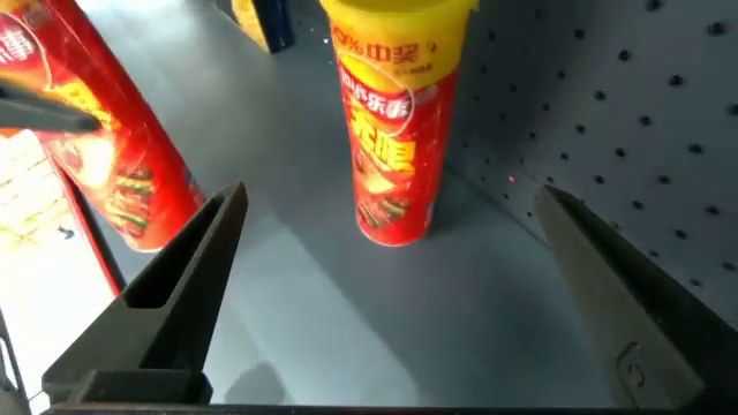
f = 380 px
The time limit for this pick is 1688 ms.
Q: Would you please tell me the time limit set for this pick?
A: 1688 ms
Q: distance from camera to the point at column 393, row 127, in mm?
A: 198
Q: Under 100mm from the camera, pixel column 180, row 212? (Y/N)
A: N
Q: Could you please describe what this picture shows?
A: Between two dark gripper jaws, a red canister with a yellow top stands on a grey surface beside a panel dotted with holes, with another red canister at the left.
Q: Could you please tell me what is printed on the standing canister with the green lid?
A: Its lid is yellow, not green; it has Chinese characters and food pictures.
